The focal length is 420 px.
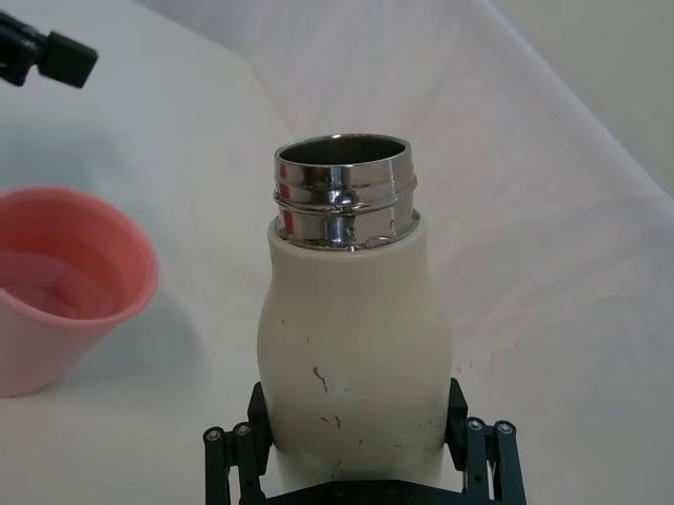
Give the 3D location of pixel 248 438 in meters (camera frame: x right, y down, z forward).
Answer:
(-0.032, 0.063, 0.145)

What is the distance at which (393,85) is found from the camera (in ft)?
1.71

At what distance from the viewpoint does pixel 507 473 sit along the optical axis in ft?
0.44

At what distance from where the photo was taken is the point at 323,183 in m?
0.11

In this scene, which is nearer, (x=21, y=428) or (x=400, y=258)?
(x=400, y=258)

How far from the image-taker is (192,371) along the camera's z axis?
0.27 metres

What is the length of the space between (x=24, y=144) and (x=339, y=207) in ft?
0.92

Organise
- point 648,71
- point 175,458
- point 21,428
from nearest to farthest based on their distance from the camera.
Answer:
point 21,428, point 175,458, point 648,71

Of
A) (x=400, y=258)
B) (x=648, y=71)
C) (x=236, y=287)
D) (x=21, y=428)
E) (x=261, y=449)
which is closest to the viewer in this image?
(x=400, y=258)

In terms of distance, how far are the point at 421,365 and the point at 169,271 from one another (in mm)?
233

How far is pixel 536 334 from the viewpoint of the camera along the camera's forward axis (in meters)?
0.45

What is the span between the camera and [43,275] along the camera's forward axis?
19.4 cm

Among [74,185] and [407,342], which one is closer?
[407,342]

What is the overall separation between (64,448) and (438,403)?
17.7cm

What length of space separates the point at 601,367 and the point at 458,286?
0.550 ft

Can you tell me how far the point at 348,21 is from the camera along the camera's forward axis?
1.797 ft

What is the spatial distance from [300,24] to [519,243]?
16.88 inches

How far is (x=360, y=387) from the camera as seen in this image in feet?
0.40

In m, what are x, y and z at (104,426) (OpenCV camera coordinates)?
(-0.121, 0.086, 0.211)

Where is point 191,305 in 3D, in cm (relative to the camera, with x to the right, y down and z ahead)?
(-10.8, 3.4, 29.9)

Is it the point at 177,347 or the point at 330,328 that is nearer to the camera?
the point at 330,328

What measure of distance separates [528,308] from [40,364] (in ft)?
1.44

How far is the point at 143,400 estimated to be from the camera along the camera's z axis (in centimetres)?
23.3
